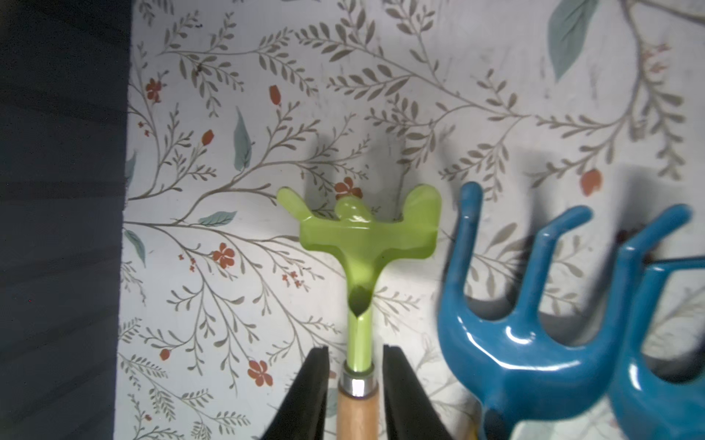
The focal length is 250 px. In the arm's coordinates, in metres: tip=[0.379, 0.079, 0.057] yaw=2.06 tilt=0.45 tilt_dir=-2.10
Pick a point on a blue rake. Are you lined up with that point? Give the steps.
Blue rake: at (532, 378)
Where the gripper would land: (371, 309)
Error right in the image ≈ 0.075 m
Error up in the image ≈ -0.018 m
Image right, in the arm's axes = (cos(yaw), sin(yaw)) = (cos(2.06), sin(2.06)) = (-0.470, 0.883)
Image up, in the arm's axes = (-sin(yaw), cos(yaw)) = (-0.883, -0.470)
Move = error right * image right + error up * image up = 0.075 * (-0.470, 0.883) + (-0.018) * (-0.883, -0.470) = (-0.019, 0.075) m
New position = tip + move = (0.379, 0.079) + (-0.019, 0.075) = (0.360, 0.154) m
Distance to move = sqrt((-0.019)^2 + 0.075^2) = 0.077 m
Lined up (within 0.02 m)? 0.077 >= 0.02, so no
